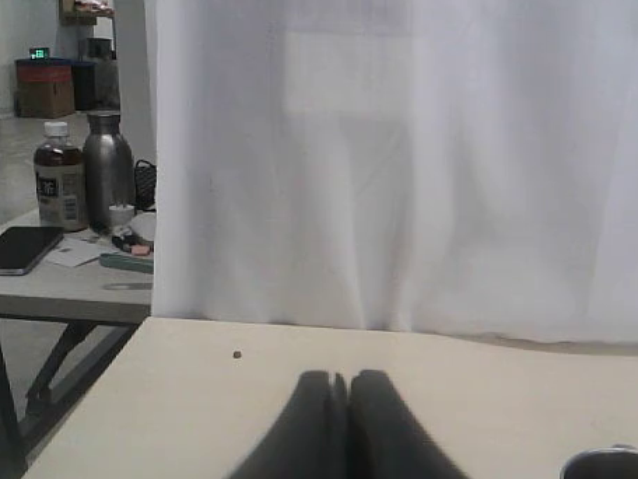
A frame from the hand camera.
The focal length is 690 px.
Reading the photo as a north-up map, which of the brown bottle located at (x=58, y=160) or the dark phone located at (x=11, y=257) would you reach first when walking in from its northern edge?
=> the brown bottle
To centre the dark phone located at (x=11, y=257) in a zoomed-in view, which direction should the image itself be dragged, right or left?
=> right
